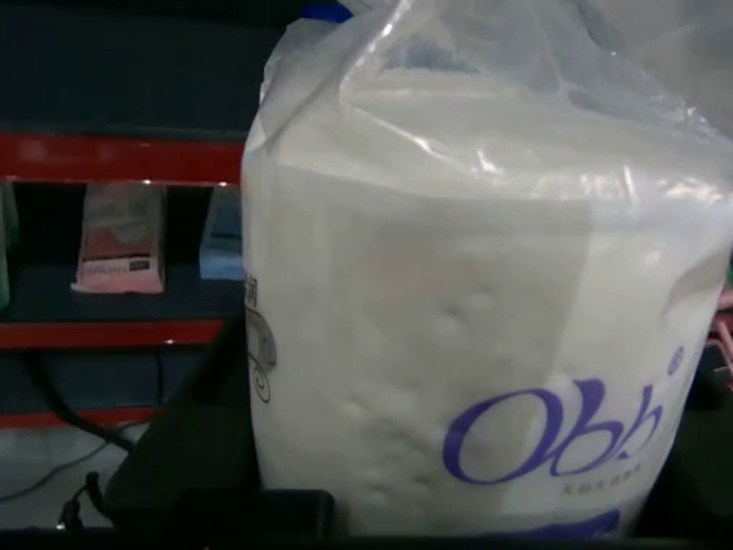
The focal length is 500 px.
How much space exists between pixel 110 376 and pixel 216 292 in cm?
46.0

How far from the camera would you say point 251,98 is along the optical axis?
1.449ft

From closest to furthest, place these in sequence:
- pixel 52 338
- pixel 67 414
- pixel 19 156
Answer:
pixel 19 156
pixel 52 338
pixel 67 414

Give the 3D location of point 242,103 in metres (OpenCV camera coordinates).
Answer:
(-0.106, -0.147, 0.438)

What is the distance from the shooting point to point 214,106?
1.418 feet

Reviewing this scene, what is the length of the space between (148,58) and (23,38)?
98 mm

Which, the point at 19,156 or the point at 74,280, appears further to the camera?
the point at 74,280

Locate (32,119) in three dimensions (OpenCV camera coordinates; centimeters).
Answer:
(-25.6, -11.9, 40.2)

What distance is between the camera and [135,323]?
0.761 m

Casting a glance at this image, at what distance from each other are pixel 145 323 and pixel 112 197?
0.202 metres

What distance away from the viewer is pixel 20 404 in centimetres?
104.8

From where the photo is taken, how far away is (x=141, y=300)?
2.531 feet

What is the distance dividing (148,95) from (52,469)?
3.165 ft

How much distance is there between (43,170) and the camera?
1.356ft

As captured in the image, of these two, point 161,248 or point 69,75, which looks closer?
point 69,75

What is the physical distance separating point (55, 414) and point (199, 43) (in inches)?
35.82

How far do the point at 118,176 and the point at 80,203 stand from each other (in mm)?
473

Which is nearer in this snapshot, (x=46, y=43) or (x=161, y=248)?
(x=46, y=43)

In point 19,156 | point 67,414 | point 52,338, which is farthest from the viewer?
point 67,414

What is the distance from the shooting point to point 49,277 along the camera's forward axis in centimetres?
77.0

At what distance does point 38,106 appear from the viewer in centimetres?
40.8

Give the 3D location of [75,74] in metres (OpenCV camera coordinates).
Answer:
(-0.239, -0.165, 0.427)

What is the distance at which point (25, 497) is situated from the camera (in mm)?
1051
